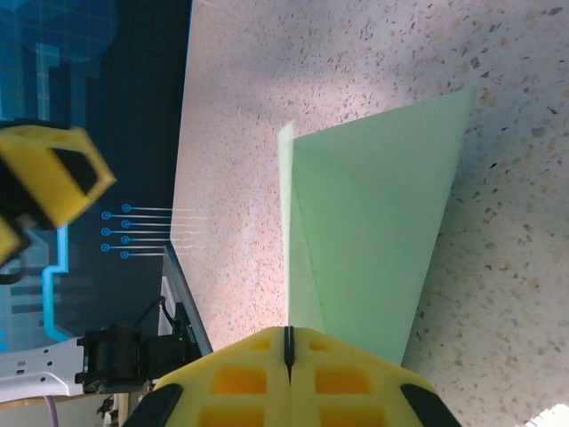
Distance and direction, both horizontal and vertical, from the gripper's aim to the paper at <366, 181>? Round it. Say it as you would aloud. right three centimetres; up two centimetres
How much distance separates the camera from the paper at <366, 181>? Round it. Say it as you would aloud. fifteen centimetres
